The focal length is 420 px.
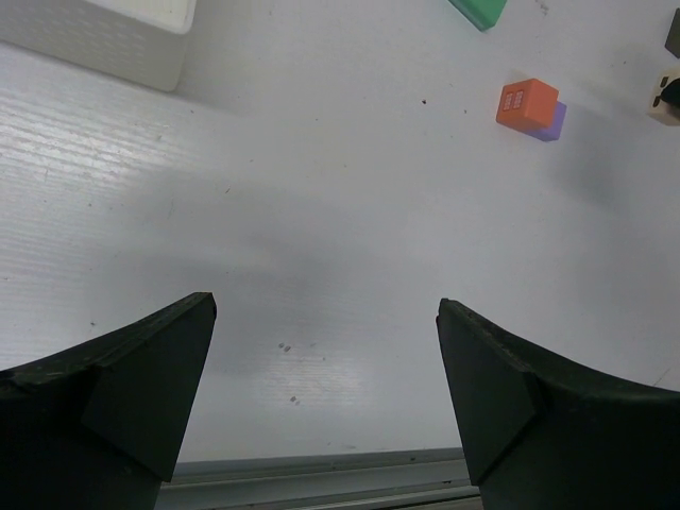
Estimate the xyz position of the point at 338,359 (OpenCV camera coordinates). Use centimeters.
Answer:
(-0.1, 7.4, 30.7)

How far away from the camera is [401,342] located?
32.8 centimetres

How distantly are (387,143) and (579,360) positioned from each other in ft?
1.027

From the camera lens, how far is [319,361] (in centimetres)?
30.0

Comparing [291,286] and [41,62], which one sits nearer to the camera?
[41,62]

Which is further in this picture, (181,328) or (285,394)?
(285,394)

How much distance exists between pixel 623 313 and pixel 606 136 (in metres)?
0.192

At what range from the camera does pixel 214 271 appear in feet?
0.852

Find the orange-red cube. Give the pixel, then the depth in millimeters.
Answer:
[526,105], 308 millimeters

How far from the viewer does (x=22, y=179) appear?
0.695 feet

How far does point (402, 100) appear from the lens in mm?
296

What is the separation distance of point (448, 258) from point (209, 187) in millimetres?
190

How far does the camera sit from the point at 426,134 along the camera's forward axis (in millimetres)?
308

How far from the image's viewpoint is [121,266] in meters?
0.237

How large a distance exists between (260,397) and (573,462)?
248 millimetres

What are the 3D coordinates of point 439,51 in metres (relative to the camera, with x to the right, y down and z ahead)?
(0.072, -0.151, 0.302)

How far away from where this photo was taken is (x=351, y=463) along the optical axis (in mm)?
327

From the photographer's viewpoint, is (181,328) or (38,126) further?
(38,126)
